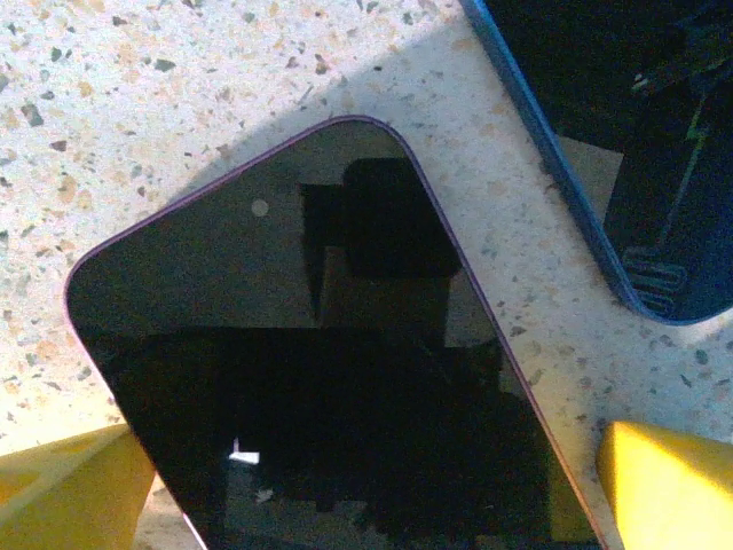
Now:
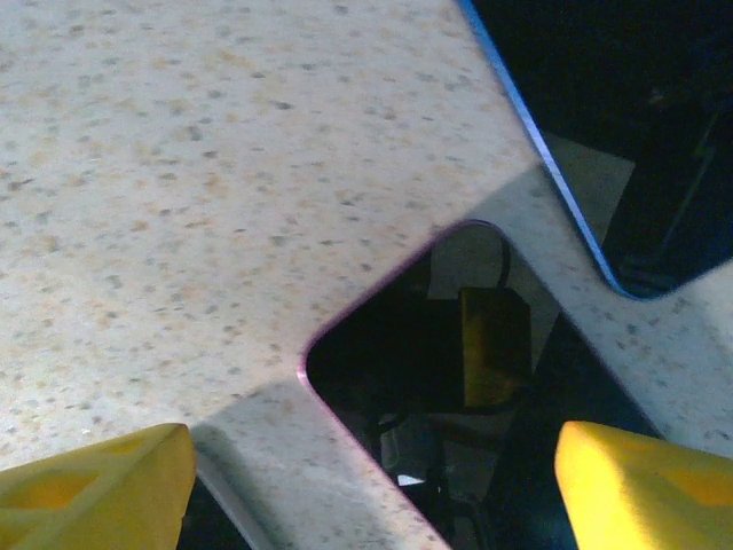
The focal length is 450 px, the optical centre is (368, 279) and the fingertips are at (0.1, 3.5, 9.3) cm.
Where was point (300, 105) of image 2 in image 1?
[190, 61]
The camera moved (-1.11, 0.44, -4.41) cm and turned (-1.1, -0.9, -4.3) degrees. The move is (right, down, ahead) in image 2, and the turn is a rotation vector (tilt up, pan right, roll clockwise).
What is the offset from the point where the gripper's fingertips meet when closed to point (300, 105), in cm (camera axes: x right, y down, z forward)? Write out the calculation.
Match in image 1: (190, 61)
Lens distortion: small
Without the rotation = (190, 61) rotated by (1.1, 0.9, 4.3) degrees = (214, 39)
Parallax in x = 214 − 300 = -86 px
Pixels from centre = 214 − 368 = -154 px
Depth = (focal length × move right − pixels from centre × move ahead) ÷ parallax = (450 × (-1.11) − (-154) × (-4.41)) ÷ (-86) = (-499.5 − 679.14) ÷ (-86) = -1178.64 ÷ (-86) = 13.7 cm
Right of the camera = (x − centre x) × depth ÷ focal length = (300 − 368) × 13.7 ÷ 450 = -2.1 cm
Down from the camera = (y − centre y) × depth ÷ focal length = (105 − 279) × 13.7 ÷ 450 = -5.3 cm
Offset = (right, down, depth) − fingertips = (-2.1, -5.3, 13.7) − (0.1, 3.5, 9.3) = (-2.2, -8.8, 4.4) cm
Between the fingers? no
